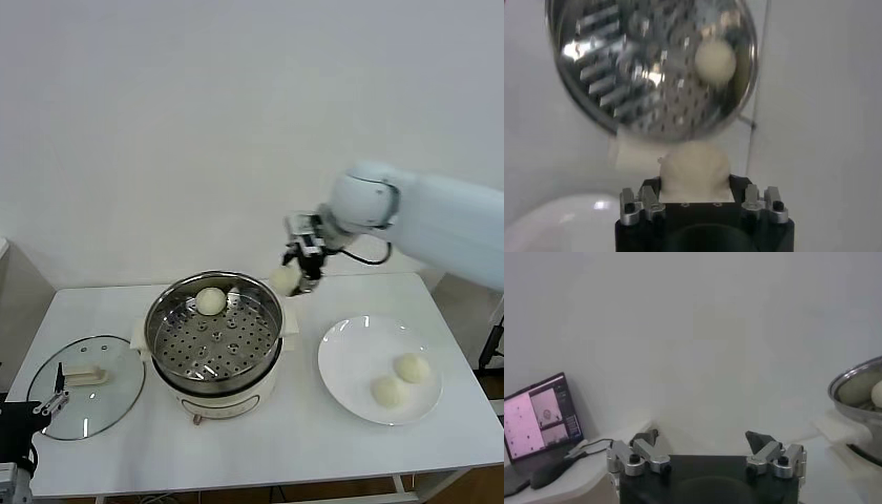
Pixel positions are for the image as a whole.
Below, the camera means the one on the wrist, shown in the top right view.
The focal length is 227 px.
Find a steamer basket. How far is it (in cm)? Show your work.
Pixel: (652, 62)
Edge pixels: (559, 71), (757, 71)
Apparent size = 757 − 559 = 198 px
Real size ≈ 29.5 cm
Distance from the camera = focal length × real size / apparent size = 227 × 29.5 / 198 = 33.8 cm
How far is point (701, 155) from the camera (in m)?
0.221
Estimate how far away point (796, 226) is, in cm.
43.7
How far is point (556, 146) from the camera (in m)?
0.426
